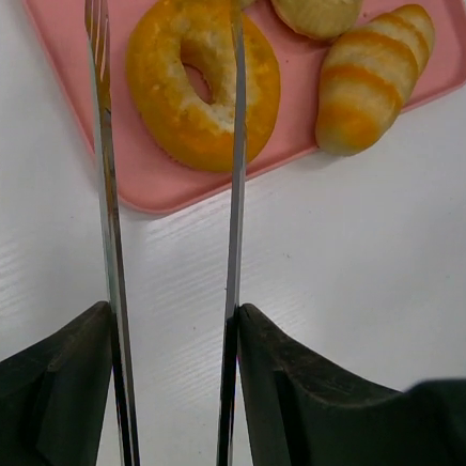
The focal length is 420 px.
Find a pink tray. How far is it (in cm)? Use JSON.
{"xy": [154, 184], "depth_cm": 24.8}
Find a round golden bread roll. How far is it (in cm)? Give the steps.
Pixel: (373, 66)
Edges: (326, 55), (408, 96)
Size in the image = sqrt((408 - 326)**2 + (96 - 55)**2) = 92 px
True size ~ 5.7 cm
Depth = focal length * true size / size in the image = 420 * 5.7 / 92 = 26.0 cm
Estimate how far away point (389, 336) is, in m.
0.30
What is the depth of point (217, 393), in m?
0.26
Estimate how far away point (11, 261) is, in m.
0.23
